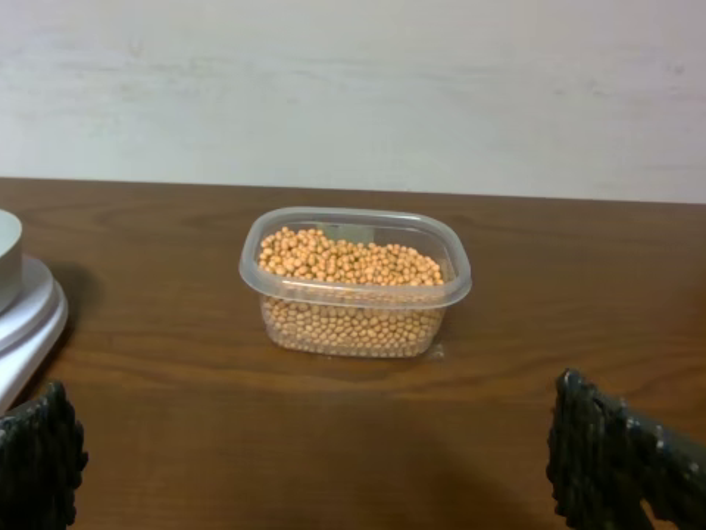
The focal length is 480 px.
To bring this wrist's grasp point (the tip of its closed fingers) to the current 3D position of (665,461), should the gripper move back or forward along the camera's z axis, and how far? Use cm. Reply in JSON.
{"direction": "back", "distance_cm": 2.6}

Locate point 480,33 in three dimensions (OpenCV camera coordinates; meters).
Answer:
(0.139, -0.256, 0.539)

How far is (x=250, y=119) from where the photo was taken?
0.57 metres

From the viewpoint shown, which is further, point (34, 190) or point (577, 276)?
point (34, 190)

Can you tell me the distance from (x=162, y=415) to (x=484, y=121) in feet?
1.61

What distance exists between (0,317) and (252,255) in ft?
0.56

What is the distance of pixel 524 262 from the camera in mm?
499

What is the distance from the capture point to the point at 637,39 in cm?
55.8

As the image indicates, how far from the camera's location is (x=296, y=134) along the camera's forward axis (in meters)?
0.58

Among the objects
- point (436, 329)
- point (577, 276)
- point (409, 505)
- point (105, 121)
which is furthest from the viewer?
point (105, 121)

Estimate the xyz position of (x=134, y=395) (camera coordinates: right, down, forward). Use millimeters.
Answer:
(-146, 87, 305)

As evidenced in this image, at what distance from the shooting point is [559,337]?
400 mm

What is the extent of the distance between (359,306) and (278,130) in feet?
1.13

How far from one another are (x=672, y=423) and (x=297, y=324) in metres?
0.26

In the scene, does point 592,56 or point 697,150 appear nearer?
point 592,56

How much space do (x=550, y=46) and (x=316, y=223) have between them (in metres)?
0.36

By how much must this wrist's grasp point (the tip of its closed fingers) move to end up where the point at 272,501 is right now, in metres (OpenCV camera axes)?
(-0.034, 0.093, 0.159)

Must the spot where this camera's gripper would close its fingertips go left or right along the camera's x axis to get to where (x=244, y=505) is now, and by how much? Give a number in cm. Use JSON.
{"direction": "left", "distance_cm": 4.8}

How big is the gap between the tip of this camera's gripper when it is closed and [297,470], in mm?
197

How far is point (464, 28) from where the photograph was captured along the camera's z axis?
535 mm

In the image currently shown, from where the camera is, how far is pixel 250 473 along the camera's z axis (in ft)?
0.87

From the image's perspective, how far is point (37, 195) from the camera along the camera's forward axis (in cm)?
55.3

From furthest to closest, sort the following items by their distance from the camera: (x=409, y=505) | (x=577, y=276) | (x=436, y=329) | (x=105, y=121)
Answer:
(x=105, y=121)
(x=577, y=276)
(x=436, y=329)
(x=409, y=505)

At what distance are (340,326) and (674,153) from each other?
0.55 meters

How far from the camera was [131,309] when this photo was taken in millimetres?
379

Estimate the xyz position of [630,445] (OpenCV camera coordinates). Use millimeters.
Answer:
(41, 27, 75)

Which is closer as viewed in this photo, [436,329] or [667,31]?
[436,329]
